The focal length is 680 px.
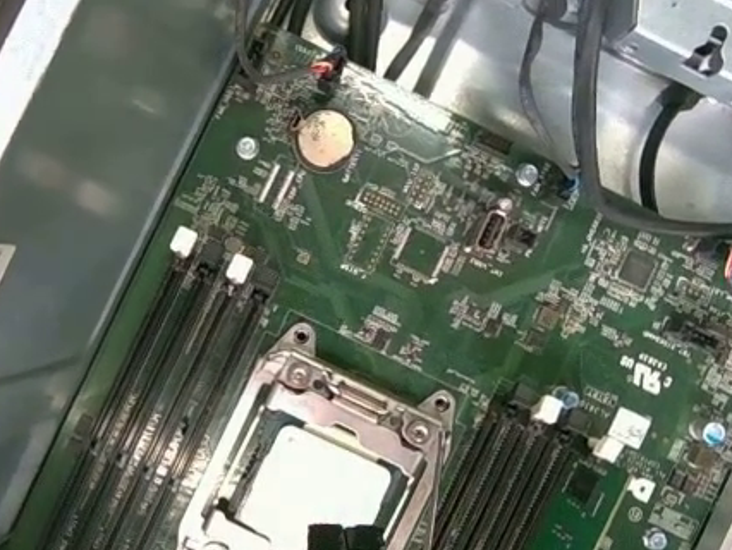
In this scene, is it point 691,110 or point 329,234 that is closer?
point 329,234

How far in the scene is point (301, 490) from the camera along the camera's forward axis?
232 mm

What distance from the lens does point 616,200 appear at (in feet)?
0.83

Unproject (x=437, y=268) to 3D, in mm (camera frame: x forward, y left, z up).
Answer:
(248, -25, 2)

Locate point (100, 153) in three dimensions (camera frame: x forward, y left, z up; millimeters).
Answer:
(158, 63, 29)

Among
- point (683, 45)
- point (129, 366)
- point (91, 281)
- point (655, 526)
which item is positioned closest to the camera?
point (683, 45)

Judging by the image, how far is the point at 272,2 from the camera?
25.3cm

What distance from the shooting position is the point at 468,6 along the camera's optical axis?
0.27 m

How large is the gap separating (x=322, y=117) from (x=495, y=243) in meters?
0.07

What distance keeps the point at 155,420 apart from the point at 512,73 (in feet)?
0.61

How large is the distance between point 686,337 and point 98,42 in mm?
216

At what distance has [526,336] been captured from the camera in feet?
0.82

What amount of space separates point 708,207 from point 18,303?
24.7 centimetres

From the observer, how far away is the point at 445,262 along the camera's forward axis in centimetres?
24.8

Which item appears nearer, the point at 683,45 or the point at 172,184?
the point at 683,45

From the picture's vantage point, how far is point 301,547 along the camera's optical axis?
0.23m

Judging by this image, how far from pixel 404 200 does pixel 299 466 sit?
10.1 cm

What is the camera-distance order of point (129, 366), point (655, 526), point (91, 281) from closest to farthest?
point (91, 281), point (129, 366), point (655, 526)

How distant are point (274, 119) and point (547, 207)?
0.339 feet

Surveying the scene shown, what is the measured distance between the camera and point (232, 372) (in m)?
0.23

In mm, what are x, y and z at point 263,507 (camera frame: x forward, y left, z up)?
(231, 35, -80)

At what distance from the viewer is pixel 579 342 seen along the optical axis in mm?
253

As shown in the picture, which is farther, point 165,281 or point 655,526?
point 655,526
